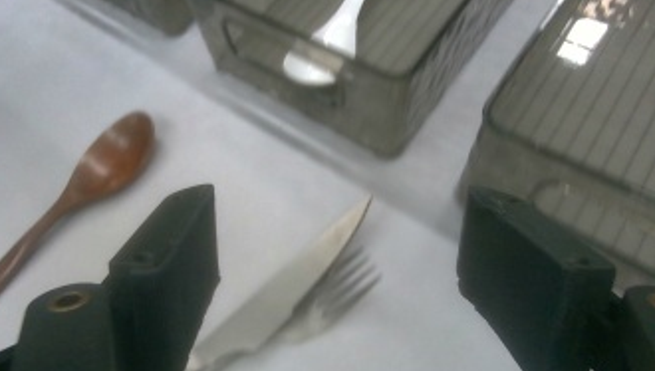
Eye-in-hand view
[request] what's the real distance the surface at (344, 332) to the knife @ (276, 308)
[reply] about 3.6 cm
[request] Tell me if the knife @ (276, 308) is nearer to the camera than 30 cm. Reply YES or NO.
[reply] YES
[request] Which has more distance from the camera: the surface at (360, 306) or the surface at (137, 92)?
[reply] the surface at (137, 92)
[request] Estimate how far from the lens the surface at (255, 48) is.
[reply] about 24.6 cm
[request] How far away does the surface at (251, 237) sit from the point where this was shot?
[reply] about 24.6 cm
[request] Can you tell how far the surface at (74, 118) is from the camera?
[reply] about 29.4 cm
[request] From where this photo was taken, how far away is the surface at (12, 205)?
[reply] about 26.5 cm
